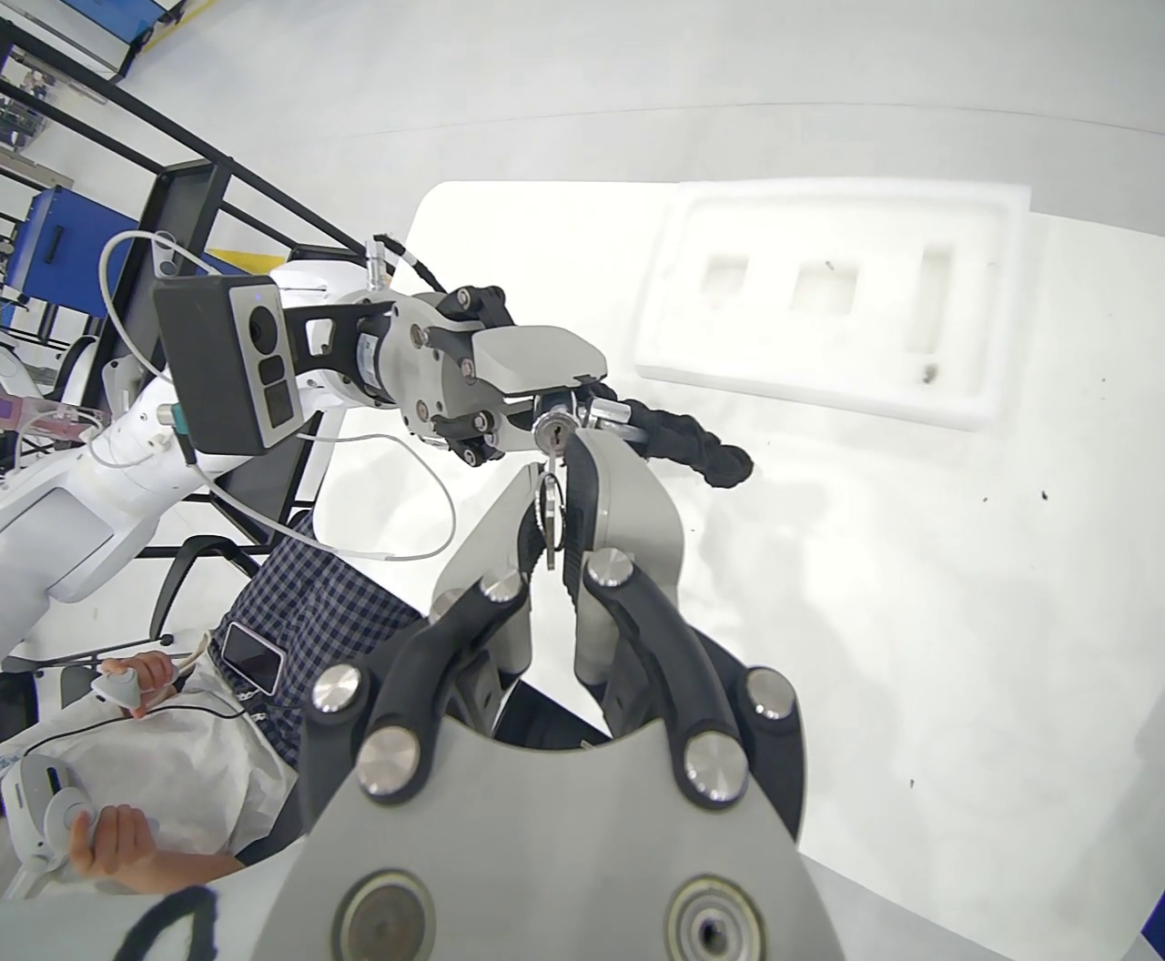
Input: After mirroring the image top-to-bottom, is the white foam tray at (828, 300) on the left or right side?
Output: right
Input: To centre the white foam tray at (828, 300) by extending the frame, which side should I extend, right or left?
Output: right
